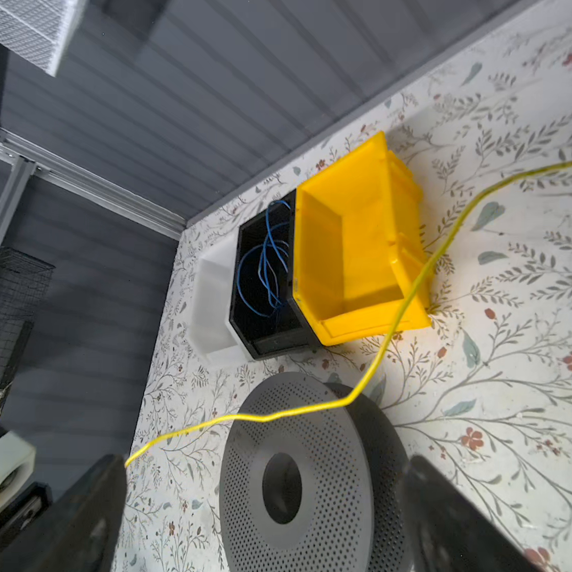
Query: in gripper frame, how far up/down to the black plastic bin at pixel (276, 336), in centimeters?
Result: Move 16.5 cm down.
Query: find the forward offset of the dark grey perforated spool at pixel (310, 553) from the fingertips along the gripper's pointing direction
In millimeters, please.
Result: Something like 93 mm.
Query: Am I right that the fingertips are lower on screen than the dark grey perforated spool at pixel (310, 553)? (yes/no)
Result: No.
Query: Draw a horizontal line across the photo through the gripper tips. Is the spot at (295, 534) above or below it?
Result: The spot at (295, 534) appears below the gripper tips in the photo.
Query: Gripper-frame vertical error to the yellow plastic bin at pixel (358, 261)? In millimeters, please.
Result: Go 82 mm down.
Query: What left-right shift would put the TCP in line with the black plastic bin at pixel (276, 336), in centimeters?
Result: 1.9 cm to the right or so.
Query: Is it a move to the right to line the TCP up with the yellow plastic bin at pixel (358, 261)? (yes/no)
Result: yes
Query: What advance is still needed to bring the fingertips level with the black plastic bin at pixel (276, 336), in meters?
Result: 0.290 m more.
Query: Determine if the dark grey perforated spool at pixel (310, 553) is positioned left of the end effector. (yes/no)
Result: no
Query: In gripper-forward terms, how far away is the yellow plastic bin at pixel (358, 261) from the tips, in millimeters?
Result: The yellow plastic bin at pixel (358, 261): 316 mm.
